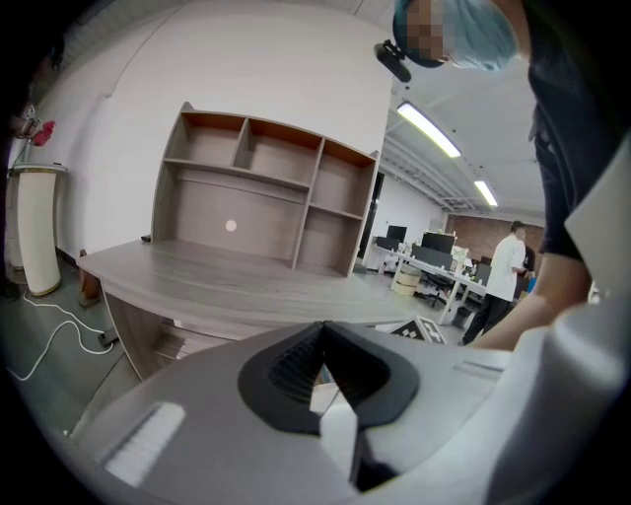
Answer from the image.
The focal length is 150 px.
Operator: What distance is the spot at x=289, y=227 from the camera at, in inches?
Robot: Roughly 26.6 in from the viewpoint.
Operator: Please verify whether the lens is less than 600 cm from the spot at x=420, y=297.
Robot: yes
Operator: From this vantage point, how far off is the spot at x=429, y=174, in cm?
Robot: Roughly 263.9 cm from the viewpoint.
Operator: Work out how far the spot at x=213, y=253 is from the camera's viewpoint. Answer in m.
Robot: 0.520 m or so.
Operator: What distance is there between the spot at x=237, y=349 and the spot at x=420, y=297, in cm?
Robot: Looks like 356.6 cm.
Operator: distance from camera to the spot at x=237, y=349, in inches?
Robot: I'd say 2.5 in.
